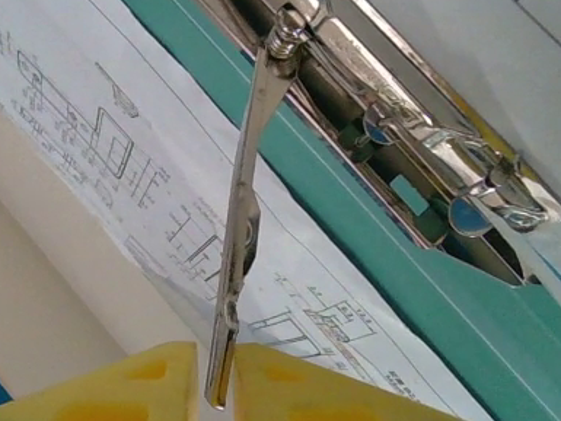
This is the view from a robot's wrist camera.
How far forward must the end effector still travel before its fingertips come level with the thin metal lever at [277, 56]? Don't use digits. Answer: Five centimetres
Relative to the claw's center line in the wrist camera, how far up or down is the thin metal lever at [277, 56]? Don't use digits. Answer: Four centimetres up
